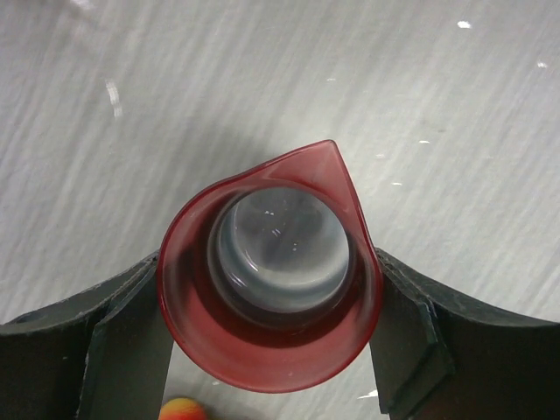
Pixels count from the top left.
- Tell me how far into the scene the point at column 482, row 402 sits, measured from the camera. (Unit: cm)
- The point at column 482, row 402 sits about 6.5cm away.
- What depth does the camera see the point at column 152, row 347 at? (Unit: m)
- Somewhere near 0.108m.
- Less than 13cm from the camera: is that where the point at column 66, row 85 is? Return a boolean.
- False
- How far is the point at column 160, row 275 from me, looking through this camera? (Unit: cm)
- The point at column 160, row 275 sits about 11.1cm away.
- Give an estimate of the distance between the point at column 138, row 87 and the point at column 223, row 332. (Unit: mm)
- Approximately 179mm.
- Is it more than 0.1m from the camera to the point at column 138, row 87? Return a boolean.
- True
